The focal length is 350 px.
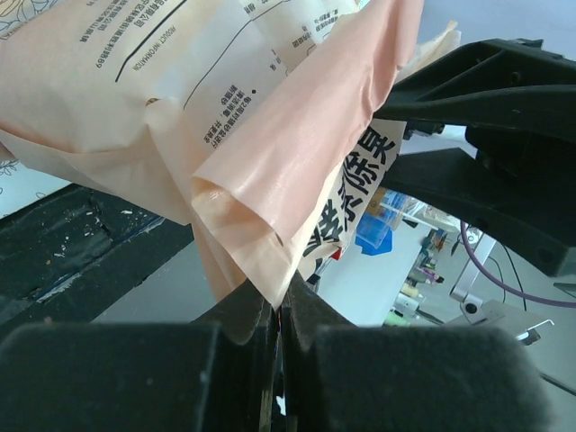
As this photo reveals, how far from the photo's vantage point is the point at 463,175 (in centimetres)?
19.7

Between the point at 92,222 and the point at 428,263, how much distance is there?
3.067 metres

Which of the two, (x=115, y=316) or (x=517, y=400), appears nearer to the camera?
(x=517, y=400)

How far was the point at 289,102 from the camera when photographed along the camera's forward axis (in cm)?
10.6

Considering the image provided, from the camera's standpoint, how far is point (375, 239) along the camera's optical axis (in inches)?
37.90

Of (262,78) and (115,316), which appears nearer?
(262,78)

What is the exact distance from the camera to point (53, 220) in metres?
0.226

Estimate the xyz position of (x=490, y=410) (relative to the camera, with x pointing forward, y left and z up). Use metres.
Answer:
(0.029, -0.017, -0.016)

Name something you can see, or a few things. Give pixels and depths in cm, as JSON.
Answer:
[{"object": "bag", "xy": [270, 135], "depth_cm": 10.1}]

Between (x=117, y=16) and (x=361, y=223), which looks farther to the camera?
(x=361, y=223)

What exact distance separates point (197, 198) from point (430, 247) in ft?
10.589

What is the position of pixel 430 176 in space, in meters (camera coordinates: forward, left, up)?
(0.199, -0.085, 0.024)

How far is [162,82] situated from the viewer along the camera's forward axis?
131mm

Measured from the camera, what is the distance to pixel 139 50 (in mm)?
131

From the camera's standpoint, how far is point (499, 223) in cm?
18.0

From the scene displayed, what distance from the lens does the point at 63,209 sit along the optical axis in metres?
0.229

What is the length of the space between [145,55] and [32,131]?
0.187 ft

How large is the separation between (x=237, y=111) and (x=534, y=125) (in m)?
0.125
